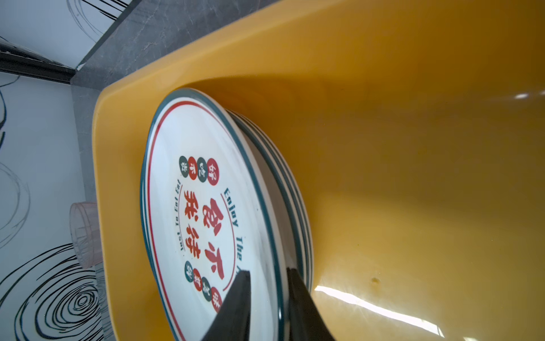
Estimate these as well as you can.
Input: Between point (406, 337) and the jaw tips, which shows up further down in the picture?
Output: Point (406, 337).
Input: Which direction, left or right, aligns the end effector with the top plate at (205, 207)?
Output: Left.
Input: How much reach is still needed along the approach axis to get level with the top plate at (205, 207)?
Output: Approximately 6.1 cm.
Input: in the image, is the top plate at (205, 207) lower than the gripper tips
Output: No.
